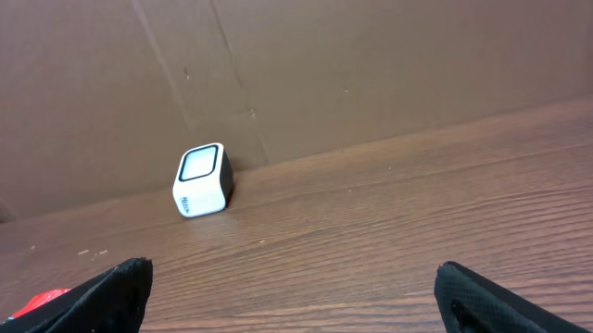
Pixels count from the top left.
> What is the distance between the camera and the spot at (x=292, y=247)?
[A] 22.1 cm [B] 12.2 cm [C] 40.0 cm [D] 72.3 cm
C
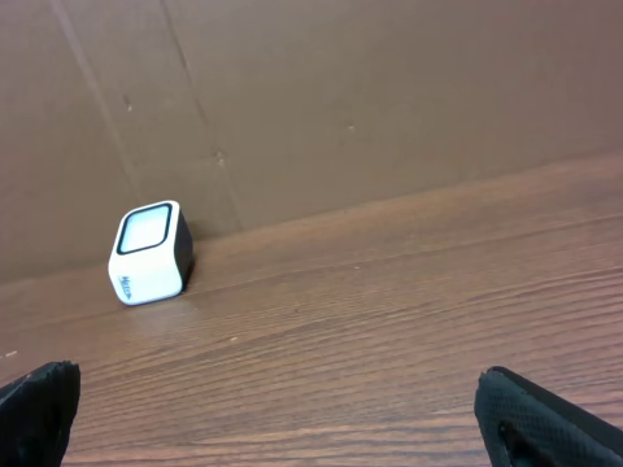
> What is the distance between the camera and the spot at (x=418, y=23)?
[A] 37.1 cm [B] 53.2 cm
B
